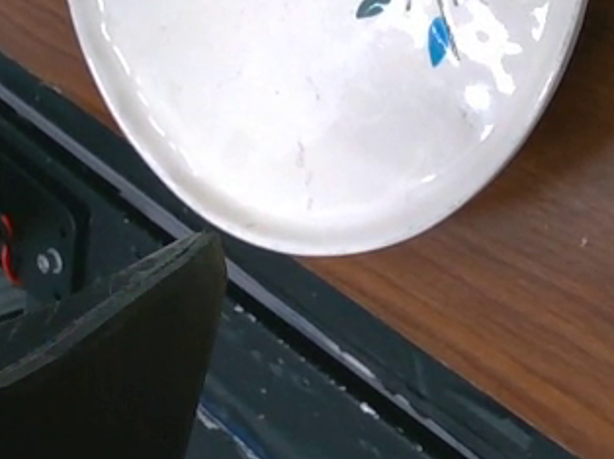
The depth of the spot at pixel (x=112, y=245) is 40.8cm.
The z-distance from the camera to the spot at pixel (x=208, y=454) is 38.6cm.
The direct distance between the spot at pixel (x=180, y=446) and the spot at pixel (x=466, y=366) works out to 15.3cm.
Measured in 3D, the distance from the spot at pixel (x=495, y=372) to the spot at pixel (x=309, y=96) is 11.3cm.
